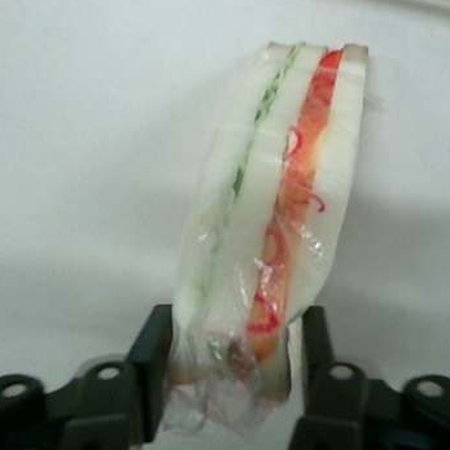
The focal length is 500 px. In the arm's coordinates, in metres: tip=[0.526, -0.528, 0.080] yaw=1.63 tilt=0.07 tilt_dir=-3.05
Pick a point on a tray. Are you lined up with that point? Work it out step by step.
Tray: at (56, 109)
Where the gripper would land: (241, 329)
Gap right in the picture ~ -0.090 m
Gap up in the picture ~ 0.073 m
Picture right, in the arm's axes = (cos(yaw), sin(yaw)) = (cos(1.63), sin(1.63)) = (-0.059, 0.998)
Picture up, in the arm's axes = (-sin(yaw), cos(yaw)) = (-0.998, -0.059)
Move = gap right * picture right + gap up * picture up = -0.090 * (-0.059, 0.998) + 0.073 * (-0.998, -0.059) = (-0.068, -0.094) m
Target = tip + move = (0.526, -0.528) + (-0.068, -0.094) = (0.458, -0.622) m
Length of the move = sqrt((-0.068)**2 + (-0.094)**2) = 0.116 m
Lined up (within 0.02 m)? 0.116 >= 0.02, so no
